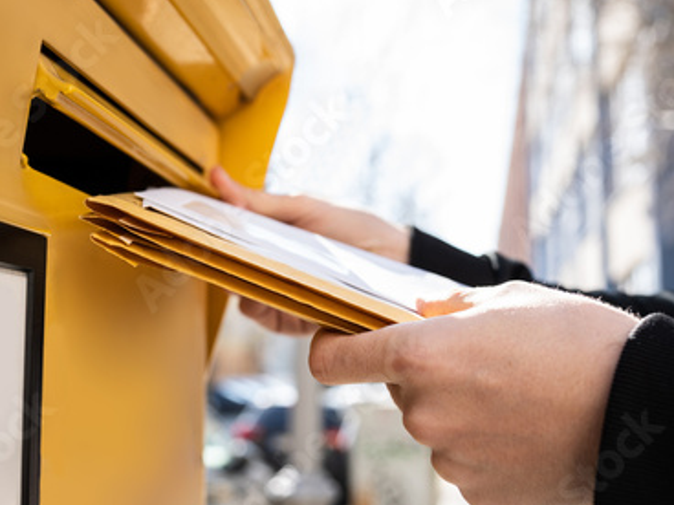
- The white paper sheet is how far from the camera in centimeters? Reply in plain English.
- The white paper sheet appears at a camera distance of 69.4 cm.
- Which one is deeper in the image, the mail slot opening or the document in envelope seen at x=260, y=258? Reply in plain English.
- Depth comparison of the document in envelope seen at x=260, y=258 and the mail slot opening: the farther is the mail slot opening.
